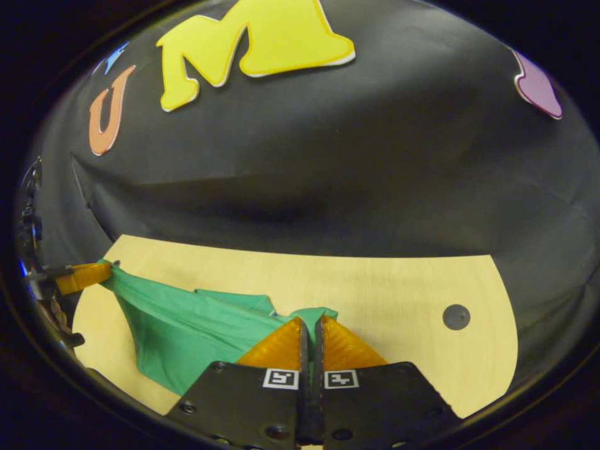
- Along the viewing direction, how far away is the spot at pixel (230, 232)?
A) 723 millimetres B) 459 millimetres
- B) 459 millimetres
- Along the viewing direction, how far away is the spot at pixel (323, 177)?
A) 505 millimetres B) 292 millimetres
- B) 292 millimetres
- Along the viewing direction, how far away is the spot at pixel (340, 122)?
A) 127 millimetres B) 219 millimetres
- B) 219 millimetres
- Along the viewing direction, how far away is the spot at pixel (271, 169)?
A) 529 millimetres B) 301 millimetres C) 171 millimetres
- B) 301 millimetres
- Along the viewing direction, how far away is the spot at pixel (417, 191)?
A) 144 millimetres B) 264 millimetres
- B) 264 millimetres
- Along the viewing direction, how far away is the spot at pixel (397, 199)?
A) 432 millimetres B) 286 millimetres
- B) 286 millimetres
